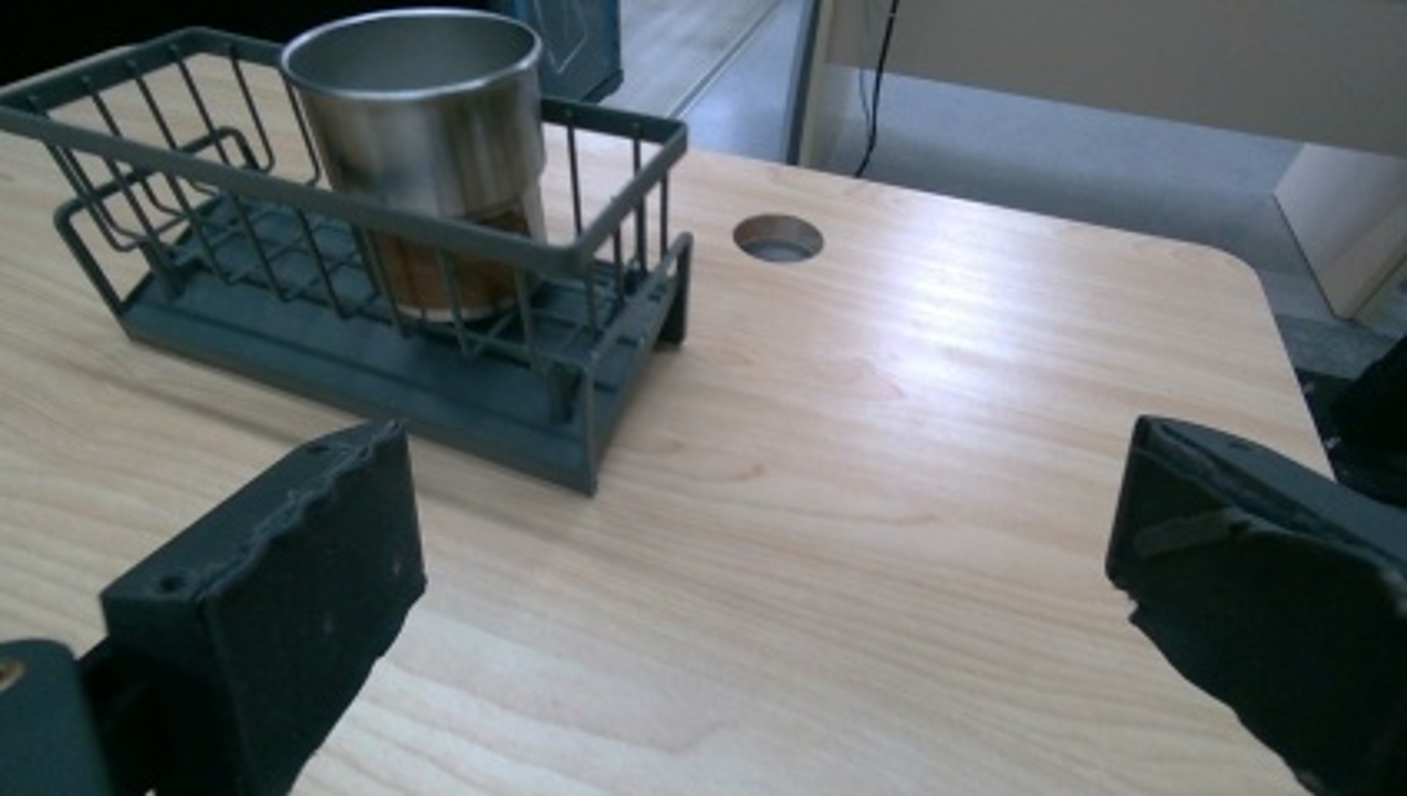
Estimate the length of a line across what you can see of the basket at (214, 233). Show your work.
True size ≈ 24.3 cm
Edge pixels: (75, 197), (684, 317)
Apparent size = sqrt((684 - 75)^2 + (317 - 197)^2) = 621 px
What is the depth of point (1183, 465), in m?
0.078
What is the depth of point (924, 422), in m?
0.297
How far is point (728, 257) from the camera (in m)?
0.379
